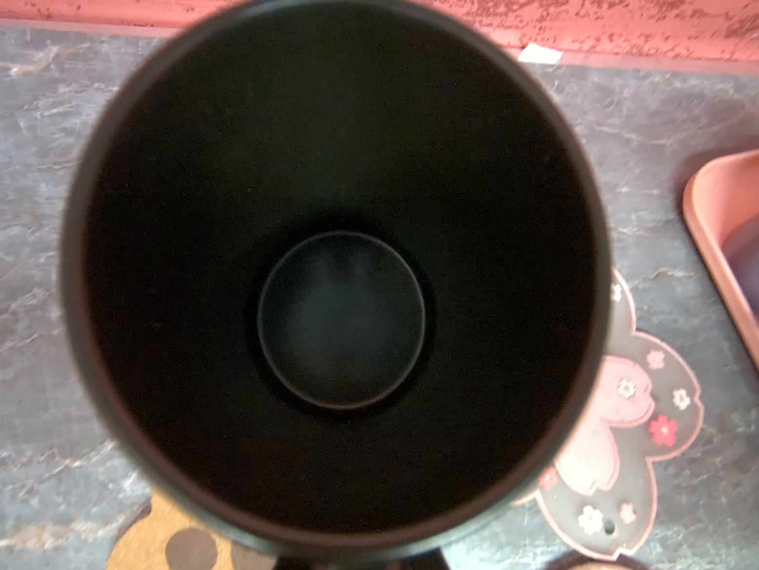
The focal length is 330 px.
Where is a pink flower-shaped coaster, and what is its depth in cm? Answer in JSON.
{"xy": [641, 420], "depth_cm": 18.4}
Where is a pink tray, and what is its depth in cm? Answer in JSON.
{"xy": [742, 182], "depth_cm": 21.7}
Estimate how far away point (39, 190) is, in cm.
21.0
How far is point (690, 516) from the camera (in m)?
0.175
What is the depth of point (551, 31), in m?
0.261
